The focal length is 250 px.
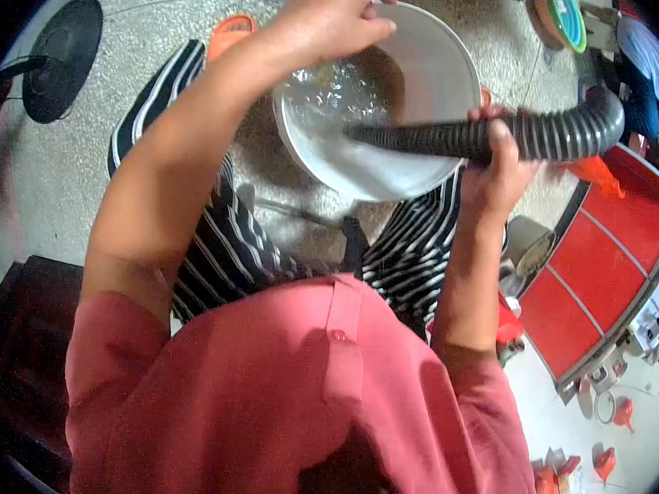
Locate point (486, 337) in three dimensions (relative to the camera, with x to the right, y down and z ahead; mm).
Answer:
(189, 108, 248)

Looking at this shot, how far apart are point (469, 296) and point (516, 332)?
1.961 feet

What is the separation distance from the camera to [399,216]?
0.538 m

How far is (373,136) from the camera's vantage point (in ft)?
1.597

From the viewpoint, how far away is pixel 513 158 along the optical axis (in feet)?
0.502

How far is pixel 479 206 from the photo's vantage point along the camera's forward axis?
0.677ft

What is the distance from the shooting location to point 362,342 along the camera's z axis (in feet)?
0.681

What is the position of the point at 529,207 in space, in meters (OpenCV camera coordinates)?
(0.961, -0.207, 0.931)

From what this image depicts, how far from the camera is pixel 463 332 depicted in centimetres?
25.4

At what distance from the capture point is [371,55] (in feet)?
1.370

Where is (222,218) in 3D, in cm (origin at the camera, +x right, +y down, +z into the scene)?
(-11.0, -3.0, 24.3)

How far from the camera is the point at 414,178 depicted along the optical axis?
37.9cm

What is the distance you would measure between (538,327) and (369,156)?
78.75 inches

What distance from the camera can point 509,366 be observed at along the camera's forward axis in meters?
1.114
